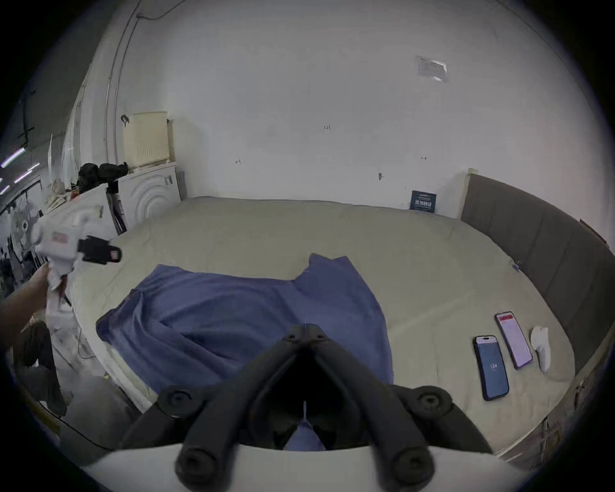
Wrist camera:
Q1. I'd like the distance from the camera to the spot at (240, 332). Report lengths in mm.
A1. 274 millimeters

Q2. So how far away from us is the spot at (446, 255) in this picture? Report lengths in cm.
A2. 51.3 centimeters

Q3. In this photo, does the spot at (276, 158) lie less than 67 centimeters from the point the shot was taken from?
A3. no

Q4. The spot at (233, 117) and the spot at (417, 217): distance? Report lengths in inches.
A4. 53.2 inches

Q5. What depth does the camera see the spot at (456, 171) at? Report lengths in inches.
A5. 33.5 inches

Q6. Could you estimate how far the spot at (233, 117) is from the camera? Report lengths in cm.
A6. 101.0 centimeters

